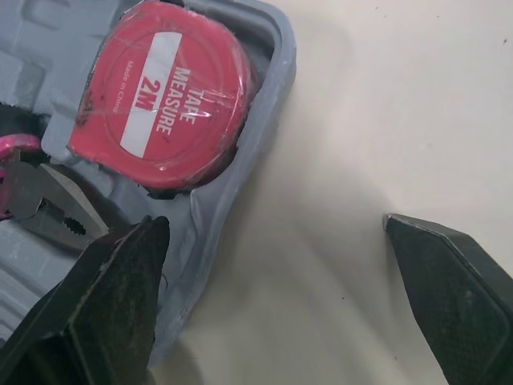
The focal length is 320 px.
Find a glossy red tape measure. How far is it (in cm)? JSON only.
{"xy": [172, 105], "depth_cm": 8.4}
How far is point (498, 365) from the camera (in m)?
0.057
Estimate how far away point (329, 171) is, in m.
0.102
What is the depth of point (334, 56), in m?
0.100
